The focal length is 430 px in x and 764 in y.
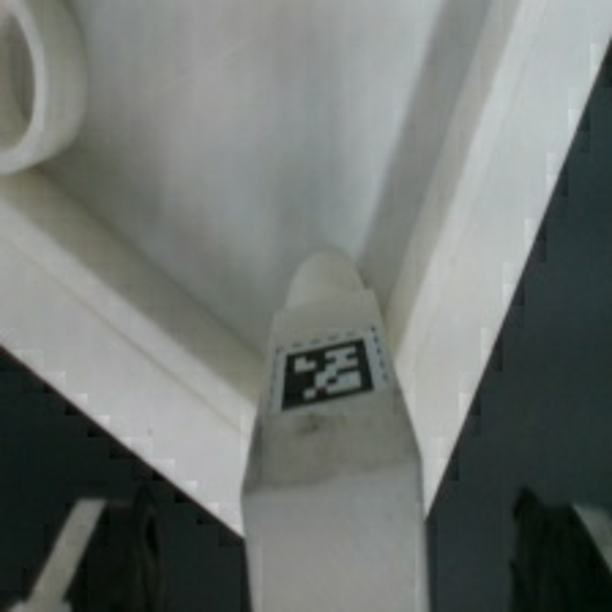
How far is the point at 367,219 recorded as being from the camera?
0.160m

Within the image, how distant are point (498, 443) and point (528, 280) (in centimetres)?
4.0

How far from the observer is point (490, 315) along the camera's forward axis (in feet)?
0.452

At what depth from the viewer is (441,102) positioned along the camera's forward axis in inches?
6.04

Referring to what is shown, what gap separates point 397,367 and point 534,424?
0.074m

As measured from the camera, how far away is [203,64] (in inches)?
5.95

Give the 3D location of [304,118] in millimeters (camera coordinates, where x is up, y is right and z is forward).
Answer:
(37, -2, 154)

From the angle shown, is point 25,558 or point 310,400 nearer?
point 310,400

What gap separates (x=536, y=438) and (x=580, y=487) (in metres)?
0.024

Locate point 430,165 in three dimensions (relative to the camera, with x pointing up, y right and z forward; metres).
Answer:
(0.028, 0.043, 0.157)

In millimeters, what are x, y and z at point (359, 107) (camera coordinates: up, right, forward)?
(39, 17, 154)

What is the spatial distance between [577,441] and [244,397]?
0.137 metres

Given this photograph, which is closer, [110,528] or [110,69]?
[110,528]

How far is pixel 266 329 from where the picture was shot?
0.167 metres

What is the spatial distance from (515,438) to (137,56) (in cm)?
16.7

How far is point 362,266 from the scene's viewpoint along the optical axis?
0.534ft

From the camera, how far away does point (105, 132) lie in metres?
0.154

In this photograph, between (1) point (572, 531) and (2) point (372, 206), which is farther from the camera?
(2) point (372, 206)

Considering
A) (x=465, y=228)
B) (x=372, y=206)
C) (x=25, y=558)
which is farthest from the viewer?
(x=25, y=558)

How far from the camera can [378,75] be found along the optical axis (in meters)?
0.152

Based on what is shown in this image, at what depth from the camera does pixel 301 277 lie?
0.156 m

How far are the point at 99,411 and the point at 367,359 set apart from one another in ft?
0.310

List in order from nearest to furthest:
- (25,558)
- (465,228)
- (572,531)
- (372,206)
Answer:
(572,531) < (465,228) < (372,206) < (25,558)
